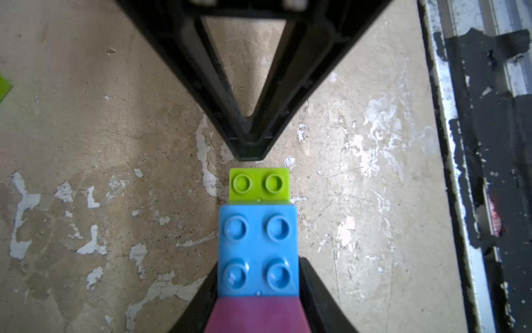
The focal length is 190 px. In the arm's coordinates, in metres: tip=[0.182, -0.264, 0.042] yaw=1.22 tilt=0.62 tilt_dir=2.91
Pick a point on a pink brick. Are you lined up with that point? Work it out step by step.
Pink brick: pixel (256, 314)
Going straight down, the gripper lands at: (264, 269)
Offset right in the picture ≈ 0.001 m
Offset up in the picture ≈ -0.002 m
Picture right, in the arm's axes = (cos(yaw), sin(yaw)) = (cos(1.22), sin(1.22)) = (0.344, 0.939)
Picture up, in the arm's axes = (-sin(yaw), cos(yaw)) = (-0.939, 0.344)
Move = offset right * picture right + offset up * picture up = 0.001 * (0.344, 0.939) + (-0.002) * (-0.939, 0.344) = (0.002, 0.000) m
Target = tip + move = (0.182, -0.264) + (0.002, 0.000) = (0.184, -0.264) m
Distance to move = sqrt(0.002^2 + 0.000^2) = 0.002 m
Lined up (within 0.02 m)? 0.002 < 0.02, so yes
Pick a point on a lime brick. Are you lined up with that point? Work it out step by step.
Lime brick: pixel (259, 184)
Going straight down, the gripper lands at: (264, 269)
Offset right in the picture ≈ -0.002 m
Offset up in the picture ≈ 0.040 m
Picture right, in the arm's axes = (cos(yaw), sin(yaw)) = (cos(1.22), sin(1.22)) = (0.344, 0.939)
Picture up, in the arm's axes = (-sin(yaw), cos(yaw)) = (-0.939, 0.344)
Move = offset right * picture right + offset up * picture up = -0.002 * (0.344, 0.939) + 0.040 * (-0.939, 0.344) = (-0.038, 0.012) m
Target = tip + move = (0.182, -0.264) + (-0.038, 0.012) = (0.144, -0.252) m
Distance to move = sqrt((-0.038)^2 + 0.012^2) = 0.040 m
Lined up (within 0.02 m)? 0.040 >= 0.02, so no
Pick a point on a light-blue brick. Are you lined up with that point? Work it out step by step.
Light-blue brick: pixel (258, 250)
Going straight down, the gripper lands at: (264, 269)
Offset right in the picture ≈ 0.000 m
Offset up in the picture ≈ 0.015 m
Picture right, in the arm's axes = (cos(yaw), sin(yaw)) = (cos(1.22), sin(1.22)) = (0.344, 0.939)
Picture up, in the arm's axes = (-sin(yaw), cos(yaw)) = (-0.939, 0.344)
Move = offset right * picture right + offset up * picture up = 0.000 * (0.344, 0.939) + 0.015 * (-0.939, 0.344) = (-0.014, 0.005) m
Target = tip + move = (0.182, -0.264) + (-0.014, 0.005) = (0.168, -0.259) m
Distance to move = sqrt((-0.014)^2 + 0.005^2) = 0.015 m
Lined up (within 0.02 m)? 0.015 < 0.02, so yes
